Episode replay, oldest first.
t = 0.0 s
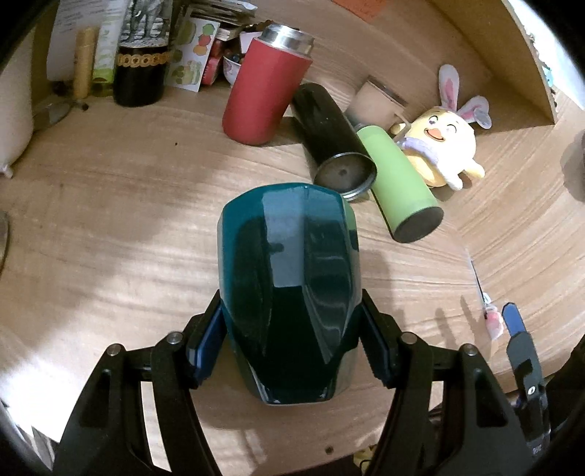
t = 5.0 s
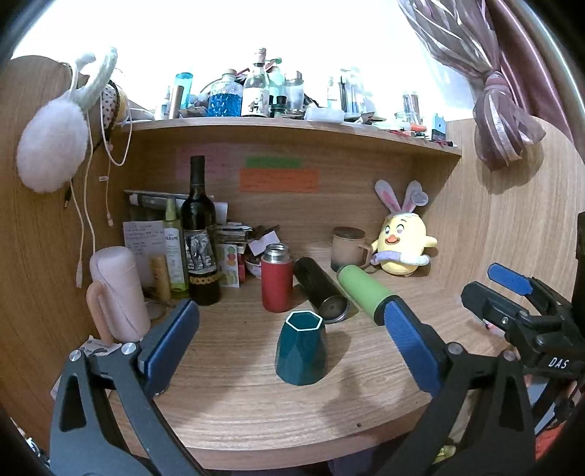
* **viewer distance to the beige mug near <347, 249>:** 57.5 cm
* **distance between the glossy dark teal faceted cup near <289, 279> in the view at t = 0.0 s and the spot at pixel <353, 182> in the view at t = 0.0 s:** 16.8 cm
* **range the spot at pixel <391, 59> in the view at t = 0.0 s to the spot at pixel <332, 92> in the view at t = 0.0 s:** 14.7 cm
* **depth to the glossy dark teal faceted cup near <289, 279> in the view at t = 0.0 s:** 8.1 cm
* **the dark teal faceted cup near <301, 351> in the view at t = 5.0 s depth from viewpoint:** 24.4 cm
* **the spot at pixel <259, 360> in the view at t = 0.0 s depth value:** 7.9 cm
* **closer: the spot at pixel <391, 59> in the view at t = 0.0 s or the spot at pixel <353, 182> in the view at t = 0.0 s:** the spot at pixel <353, 182> in the view at t = 0.0 s
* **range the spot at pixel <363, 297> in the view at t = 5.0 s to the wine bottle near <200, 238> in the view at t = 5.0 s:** 33.1 cm
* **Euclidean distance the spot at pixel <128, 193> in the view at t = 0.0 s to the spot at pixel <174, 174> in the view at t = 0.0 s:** 4.2 cm
